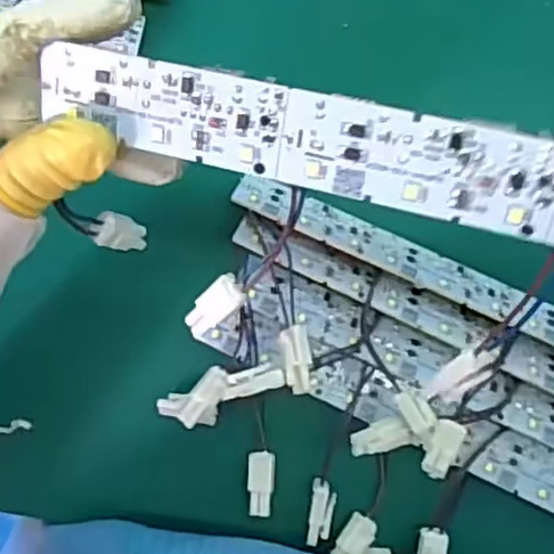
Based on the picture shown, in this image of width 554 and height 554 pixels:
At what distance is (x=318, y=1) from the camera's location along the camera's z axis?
35.1 cm

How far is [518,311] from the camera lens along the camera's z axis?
0.33 m

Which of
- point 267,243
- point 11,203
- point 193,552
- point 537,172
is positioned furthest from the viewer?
point 267,243

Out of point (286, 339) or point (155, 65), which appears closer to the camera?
point (155, 65)

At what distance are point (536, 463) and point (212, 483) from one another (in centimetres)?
13.9

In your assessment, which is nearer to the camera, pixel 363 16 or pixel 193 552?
pixel 193 552

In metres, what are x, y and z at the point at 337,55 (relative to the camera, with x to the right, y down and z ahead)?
(0.029, -0.107, 0.352)

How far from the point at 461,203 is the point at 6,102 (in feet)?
0.40

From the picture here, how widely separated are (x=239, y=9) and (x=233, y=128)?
19.3 cm

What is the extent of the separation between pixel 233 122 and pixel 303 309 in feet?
0.52

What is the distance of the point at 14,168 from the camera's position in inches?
7.31

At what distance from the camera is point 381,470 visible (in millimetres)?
337

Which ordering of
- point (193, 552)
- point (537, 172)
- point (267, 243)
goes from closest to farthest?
point (537, 172)
point (193, 552)
point (267, 243)

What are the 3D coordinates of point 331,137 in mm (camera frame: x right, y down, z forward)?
(13, -33, 174)

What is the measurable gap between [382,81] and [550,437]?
0.574 ft

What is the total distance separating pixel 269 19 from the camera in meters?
0.35

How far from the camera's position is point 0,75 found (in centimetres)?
17.8

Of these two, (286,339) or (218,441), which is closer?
(286,339)

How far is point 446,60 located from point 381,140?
0.20 meters

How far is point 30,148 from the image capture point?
0.18 metres

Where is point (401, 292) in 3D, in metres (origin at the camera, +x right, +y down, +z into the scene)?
(0.054, 0.006, 0.327)

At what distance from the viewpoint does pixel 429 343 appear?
329mm

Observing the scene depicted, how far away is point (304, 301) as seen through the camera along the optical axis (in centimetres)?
32.8
